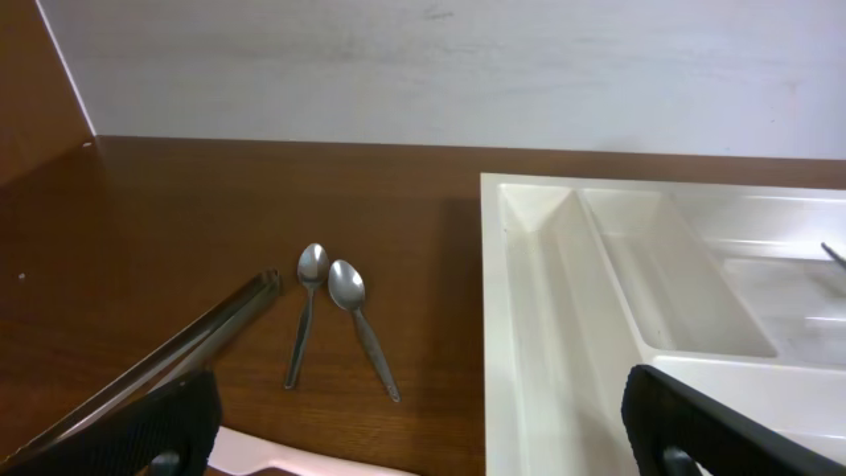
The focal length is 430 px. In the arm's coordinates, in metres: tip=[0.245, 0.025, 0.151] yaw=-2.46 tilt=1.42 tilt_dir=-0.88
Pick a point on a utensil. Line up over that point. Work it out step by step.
Utensil: at (345, 278)
Going straight down, the gripper lands: below the image
Error right in the image ≈ -0.064 m
Error up in the image ≈ 0.207 m
Image right, in the arm's axes = (cos(yaw), sin(yaw)) = (cos(-2.46), sin(-2.46)) = (-0.777, -0.630)
Image up, in the arm's axes = (-sin(yaw), cos(yaw)) = (0.630, -0.777)
Move = error right × image right + error up × image up = -0.064 × (-0.777, -0.630) + 0.207 × (0.630, -0.777) = (0.180, -0.121) m
Goal = tip + move = (0.245, 0.025) + (0.180, -0.121) = (0.425, -0.096) m
Length of the move = √(0.180² + (-0.121)²) = 0.217 m
Lined up before moving (within 0.02 m)? 0.217 ≥ 0.02, so no
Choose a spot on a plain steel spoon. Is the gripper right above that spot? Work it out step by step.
Plain steel spoon: at (312, 266)
Going straight down, the gripper lands: below the image
Error right in the image ≈ -0.098 m
Error up in the image ≈ 0.236 m
Image right, in the arm's axes = (cos(yaw), sin(yaw)) = (cos(-2.46), sin(-2.46)) = (-0.777, -0.630)
Image up, in the arm's axes = (-sin(yaw), cos(yaw)) = (0.630, -0.777)
Move = error right × image right + error up × image up = -0.098 × (-0.777, -0.630) + 0.236 × (0.630, -0.777) = (0.225, -0.122) m
Goal = tip + move = (0.245, 0.025) + (0.225, -0.122) = (0.470, -0.097) m
Length of the move = √(0.225² + (-0.122)²) = 0.256 m
Lined up (within 0.02 m)? 0.256 ≥ 0.02, so no
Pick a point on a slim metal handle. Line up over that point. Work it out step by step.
Slim metal handle: at (368, 339)
Going straight down, the gripper lands: below the image
Error right in the image ≈ -0.042 m
Error up in the image ≈ 0.163 m
Image right, in the arm's axes = (cos(yaw), sin(yaw)) = (cos(-2.46), sin(-2.46)) = (-0.777, -0.630)
Image up, in the arm's axes = (-sin(yaw), cos(yaw)) = (0.630, -0.777)
Move = error right × image right + error up × image up = -0.042 × (-0.777, -0.630) + 0.163 × (0.630, -0.777) = (0.135, -0.100) m
Goal = tip + move = (0.245, 0.025) + (0.135, -0.100) = (0.380, -0.075) m
Length of the move = √(0.135² + (-0.100)²) = 0.168 m
Lined up before moving (within 0.02 m)? 0.168 ≥ 0.02, so no
